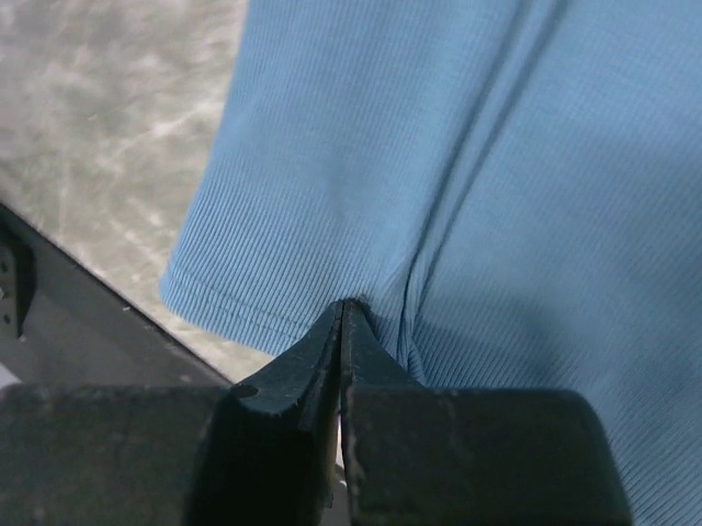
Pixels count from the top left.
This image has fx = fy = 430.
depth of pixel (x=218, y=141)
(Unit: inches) approximately 6.0in
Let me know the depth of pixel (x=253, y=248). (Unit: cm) approximately 15.2cm
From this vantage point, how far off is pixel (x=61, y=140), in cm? approximately 19.9cm
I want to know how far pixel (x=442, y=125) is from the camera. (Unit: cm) approximately 12.0cm
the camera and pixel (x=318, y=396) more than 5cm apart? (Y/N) Y
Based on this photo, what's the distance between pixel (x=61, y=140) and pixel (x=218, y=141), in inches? approximately 4.0in
